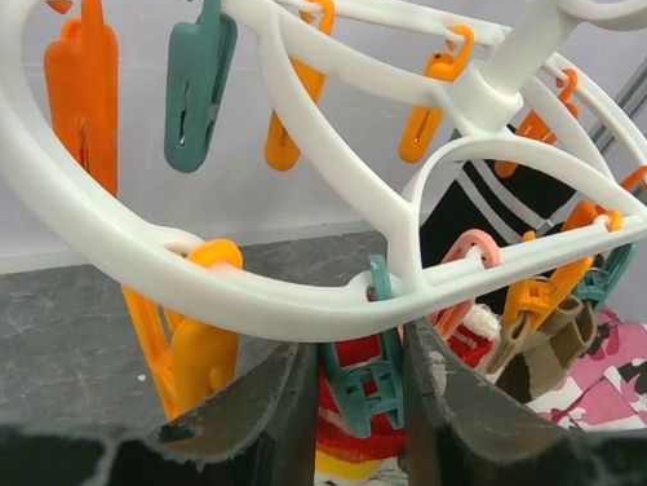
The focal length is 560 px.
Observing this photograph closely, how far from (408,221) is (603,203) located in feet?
0.396

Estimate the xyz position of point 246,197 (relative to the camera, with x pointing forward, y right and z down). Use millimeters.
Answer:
(687, -92, -55)

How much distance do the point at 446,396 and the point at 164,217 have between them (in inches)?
24.44

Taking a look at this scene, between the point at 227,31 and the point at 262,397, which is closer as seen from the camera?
the point at 262,397

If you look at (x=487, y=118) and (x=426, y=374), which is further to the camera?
(x=487, y=118)

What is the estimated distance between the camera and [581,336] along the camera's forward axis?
265 mm

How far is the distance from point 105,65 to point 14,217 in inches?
20.54

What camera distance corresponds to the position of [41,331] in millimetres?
587

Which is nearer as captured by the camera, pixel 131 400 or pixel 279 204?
pixel 131 400

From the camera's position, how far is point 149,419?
0.554m

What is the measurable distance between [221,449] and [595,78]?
2.560 feet

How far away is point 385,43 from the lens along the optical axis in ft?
1.873

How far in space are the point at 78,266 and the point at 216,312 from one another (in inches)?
23.41

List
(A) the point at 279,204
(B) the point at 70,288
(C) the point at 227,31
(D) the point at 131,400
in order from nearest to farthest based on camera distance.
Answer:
(C) the point at 227,31
(D) the point at 131,400
(B) the point at 70,288
(A) the point at 279,204

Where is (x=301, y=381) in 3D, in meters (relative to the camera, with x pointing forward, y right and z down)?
(0.100, -0.004, 0.025)

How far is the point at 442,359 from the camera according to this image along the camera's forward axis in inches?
4.09

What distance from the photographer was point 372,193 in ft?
0.446

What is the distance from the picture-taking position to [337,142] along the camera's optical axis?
138mm

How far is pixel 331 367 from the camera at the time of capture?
0.477ft

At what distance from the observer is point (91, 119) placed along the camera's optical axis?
0.158 m

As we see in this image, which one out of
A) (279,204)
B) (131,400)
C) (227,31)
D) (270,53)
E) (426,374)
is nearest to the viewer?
(426,374)

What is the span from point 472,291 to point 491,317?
0.234 ft

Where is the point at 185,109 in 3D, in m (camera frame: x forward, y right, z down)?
(0.193, -0.046, -0.045)
